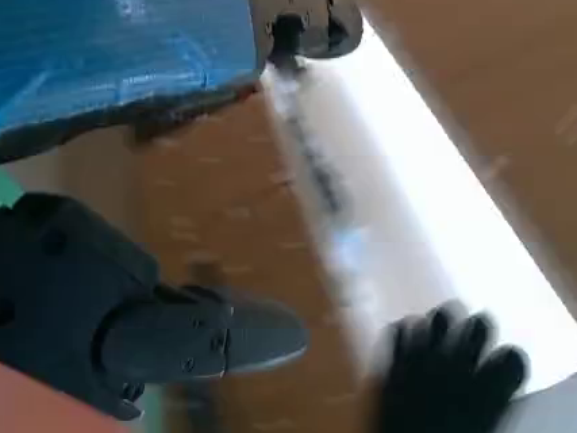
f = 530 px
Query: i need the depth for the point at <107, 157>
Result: 239 cm
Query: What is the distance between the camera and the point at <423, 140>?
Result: 237 cm
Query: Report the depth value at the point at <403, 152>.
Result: 238 cm
